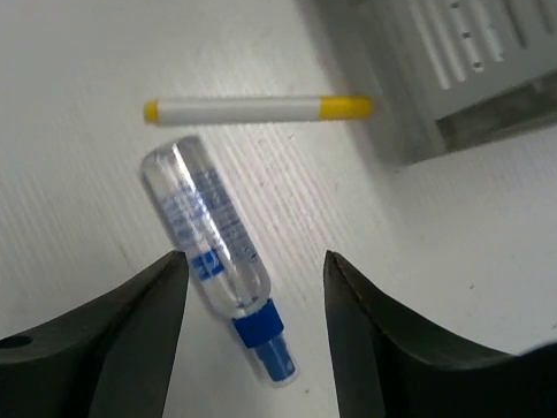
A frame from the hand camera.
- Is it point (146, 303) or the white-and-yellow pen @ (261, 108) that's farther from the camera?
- the white-and-yellow pen @ (261, 108)
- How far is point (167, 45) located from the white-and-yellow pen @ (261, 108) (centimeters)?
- approx. 6.1 cm
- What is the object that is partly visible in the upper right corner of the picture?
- A grey container with slots
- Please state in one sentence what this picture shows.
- The picture shows a clear bottle with a blue cap and a white marker with yellow ends on a pale surface, with part of a grey container at the upper right and two dark gripper fingers at the lower edge.
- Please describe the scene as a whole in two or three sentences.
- A transparent bottle with a blue cap lies on its side on a light-coloured surface, near a white marker with yellow ends. A grey container with slots is partly visible in the upper right corner. Two black gripper fingers extend into view from the bottom of the picture.
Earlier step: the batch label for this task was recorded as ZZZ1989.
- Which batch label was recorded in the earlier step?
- The recorded batch label was ZZZ1989.
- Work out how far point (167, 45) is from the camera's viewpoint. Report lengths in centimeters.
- approx. 24.2 cm
